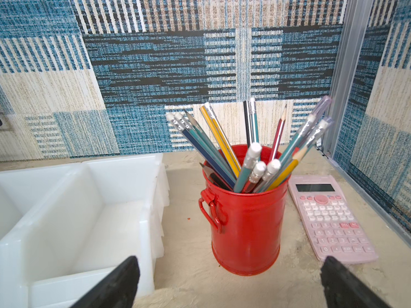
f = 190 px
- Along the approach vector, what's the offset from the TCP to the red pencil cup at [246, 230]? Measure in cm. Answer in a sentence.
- The red pencil cup at [246, 230] lies ahead of the gripper tips, along the gripper axis, by 7.4 centimetres.
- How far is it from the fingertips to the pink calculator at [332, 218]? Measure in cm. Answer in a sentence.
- From the end effector fingertips to the pink calculator at [332, 218] it is 22.7 centimetres.
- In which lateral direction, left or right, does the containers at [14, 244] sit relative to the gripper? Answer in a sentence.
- In the photo, the containers at [14, 244] is found to the left of the gripper.
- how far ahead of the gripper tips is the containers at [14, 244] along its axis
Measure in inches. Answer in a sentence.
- Projected onto the approach axis, the distance from the fingertips to the containers at [14, 244] comes to 2.4 inches.
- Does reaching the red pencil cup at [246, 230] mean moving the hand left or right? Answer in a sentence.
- Aligning the TCP with the red pencil cup at [246, 230] requires a shift to the right.
